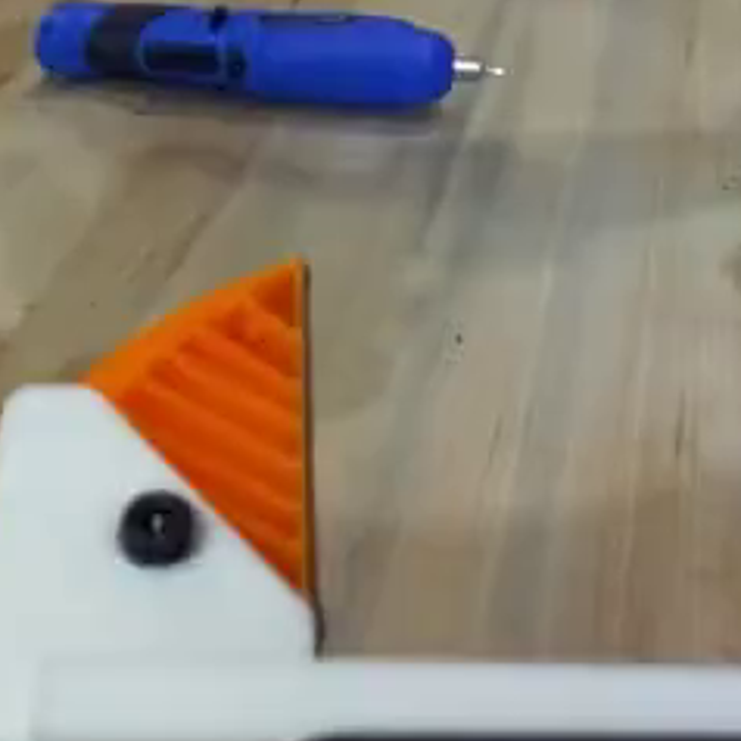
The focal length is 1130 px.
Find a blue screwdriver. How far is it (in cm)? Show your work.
Location: (247, 54)
Edge pixels: (39, 30), (454, 72)
Size in the image = √((454 − 39)² + (72 − 30)²) = 417 px
True size ≈ 20.2 cm
Depth = focal length × true size ÷ size in the image = 1130 × 20.2 ÷ 417 = 54.7 cm
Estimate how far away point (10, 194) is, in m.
0.49
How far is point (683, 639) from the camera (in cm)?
33.1
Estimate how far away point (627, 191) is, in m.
0.53
